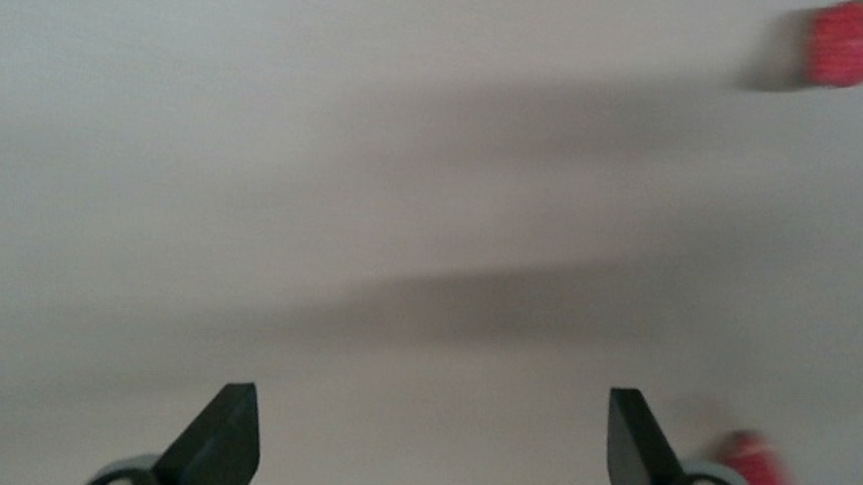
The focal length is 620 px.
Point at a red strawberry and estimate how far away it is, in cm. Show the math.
Pixel: (855, 34)
Opposite edges: (855, 0), (855, 83)
Apparent size = 83 - 0 = 83 px
Real size ~ 3.0 cm
Distance from the camera = focal length * real size / apparent size = 620 * 3.0 / 83 = 22.4 cm
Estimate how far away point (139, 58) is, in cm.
23.3
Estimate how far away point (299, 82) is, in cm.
23.8
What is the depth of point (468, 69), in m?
0.240
